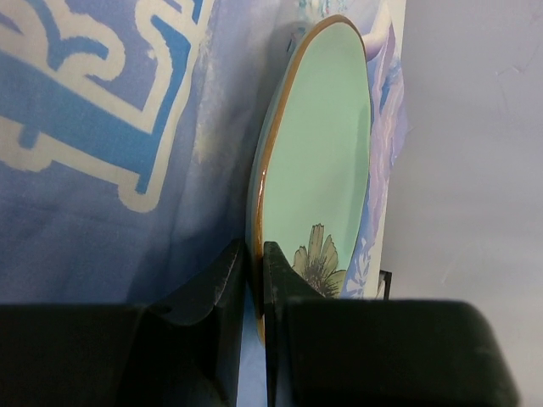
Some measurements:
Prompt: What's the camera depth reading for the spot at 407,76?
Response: The spot at 407,76 sits about 49.6 centimetres away.

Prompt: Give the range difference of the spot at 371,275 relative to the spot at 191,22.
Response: It's 36.6 centimetres deeper.

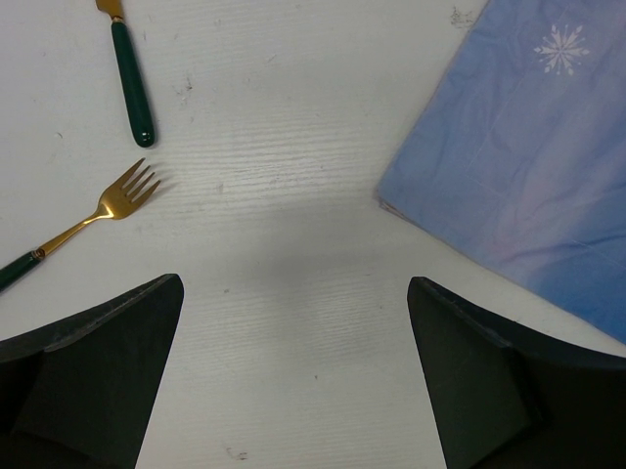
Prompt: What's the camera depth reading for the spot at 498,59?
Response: The spot at 498,59 sits about 26.1 centimetres away.

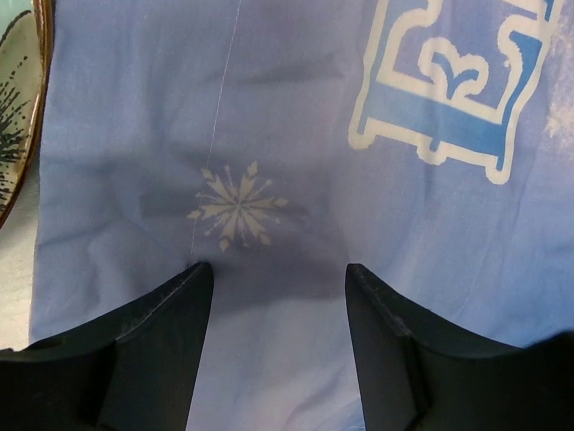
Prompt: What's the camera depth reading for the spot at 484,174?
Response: The spot at 484,174 sits about 16.3 centimetres away.

